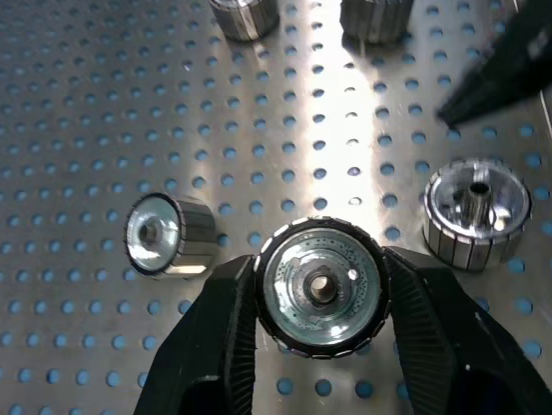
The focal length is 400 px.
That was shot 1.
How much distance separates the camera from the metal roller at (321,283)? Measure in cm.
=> 10.5 cm
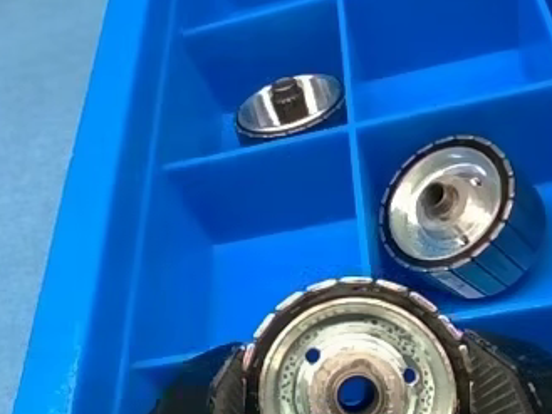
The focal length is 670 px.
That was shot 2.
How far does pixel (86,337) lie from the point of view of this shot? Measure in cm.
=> 12.2 cm
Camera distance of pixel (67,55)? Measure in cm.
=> 29.4 cm
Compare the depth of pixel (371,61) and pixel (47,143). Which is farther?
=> Pixel (47,143)
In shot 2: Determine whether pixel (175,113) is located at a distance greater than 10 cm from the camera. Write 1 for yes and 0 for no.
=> 1
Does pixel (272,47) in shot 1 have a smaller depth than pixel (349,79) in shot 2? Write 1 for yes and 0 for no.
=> 0
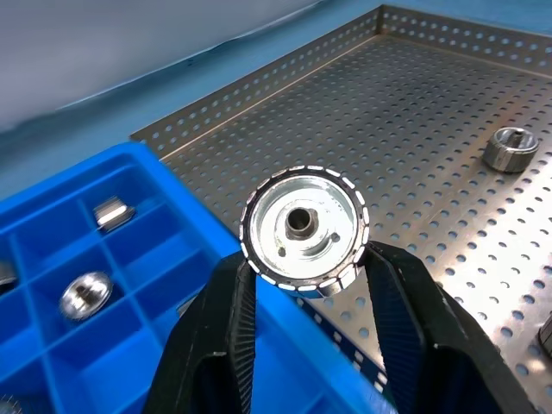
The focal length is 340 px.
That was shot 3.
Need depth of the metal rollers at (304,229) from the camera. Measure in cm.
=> 9.8 cm
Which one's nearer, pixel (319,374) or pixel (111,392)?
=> Pixel (319,374)
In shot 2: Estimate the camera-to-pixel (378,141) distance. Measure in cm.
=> 16.5 cm
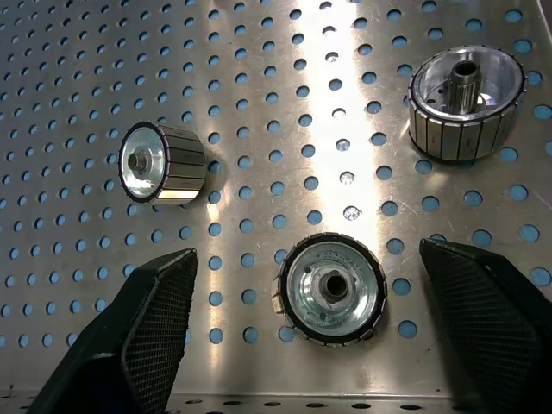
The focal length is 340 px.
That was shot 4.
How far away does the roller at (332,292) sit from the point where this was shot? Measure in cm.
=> 11.2 cm
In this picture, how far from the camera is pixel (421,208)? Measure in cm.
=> 12.8 cm
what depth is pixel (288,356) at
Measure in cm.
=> 12.9 cm
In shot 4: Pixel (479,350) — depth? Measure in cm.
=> 7.6 cm
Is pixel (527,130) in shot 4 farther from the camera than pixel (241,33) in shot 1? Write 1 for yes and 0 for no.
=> 0
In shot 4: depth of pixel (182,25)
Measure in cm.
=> 19.0 cm
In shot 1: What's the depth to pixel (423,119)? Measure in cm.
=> 17.6 cm
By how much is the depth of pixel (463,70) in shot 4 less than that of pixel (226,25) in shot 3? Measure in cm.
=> 41.7 cm
